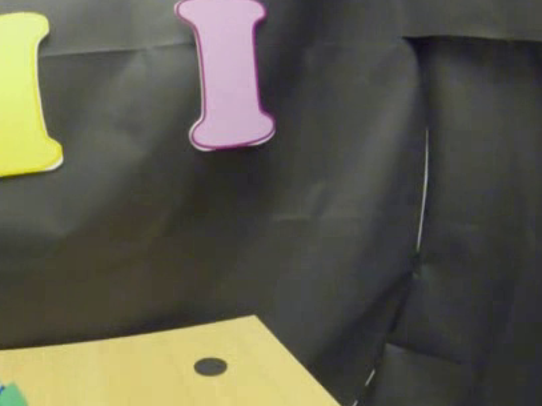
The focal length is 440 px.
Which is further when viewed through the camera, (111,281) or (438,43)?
(438,43)

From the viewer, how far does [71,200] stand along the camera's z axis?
2.058 ft

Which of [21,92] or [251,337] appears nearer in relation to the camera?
[21,92]

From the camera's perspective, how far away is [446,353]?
33.31 inches

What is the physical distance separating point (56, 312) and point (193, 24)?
62.4 centimetres

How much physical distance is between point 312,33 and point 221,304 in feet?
2.04

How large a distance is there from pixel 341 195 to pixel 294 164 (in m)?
0.12

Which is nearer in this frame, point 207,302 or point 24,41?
point 24,41

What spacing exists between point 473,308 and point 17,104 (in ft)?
3.16

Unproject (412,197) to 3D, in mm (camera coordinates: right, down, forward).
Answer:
(315, -18, 906)

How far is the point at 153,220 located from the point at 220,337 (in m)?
0.26

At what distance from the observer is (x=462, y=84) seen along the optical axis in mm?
811

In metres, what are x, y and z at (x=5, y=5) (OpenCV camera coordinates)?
(-0.410, -0.402, 0.552)

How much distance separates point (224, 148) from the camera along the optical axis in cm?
73.2

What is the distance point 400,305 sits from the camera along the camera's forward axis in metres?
0.95

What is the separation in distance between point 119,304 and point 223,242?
0.23 meters

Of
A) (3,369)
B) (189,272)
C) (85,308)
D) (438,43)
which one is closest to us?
(3,369)

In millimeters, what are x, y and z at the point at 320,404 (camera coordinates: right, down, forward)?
(88, 308, 536)

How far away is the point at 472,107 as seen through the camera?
2.631ft

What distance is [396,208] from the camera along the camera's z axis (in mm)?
893

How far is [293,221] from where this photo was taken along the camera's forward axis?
32.08 inches

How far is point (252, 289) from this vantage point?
2.653ft

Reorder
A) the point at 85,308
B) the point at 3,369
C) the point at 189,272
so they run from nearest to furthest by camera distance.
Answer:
1. the point at 3,369
2. the point at 85,308
3. the point at 189,272
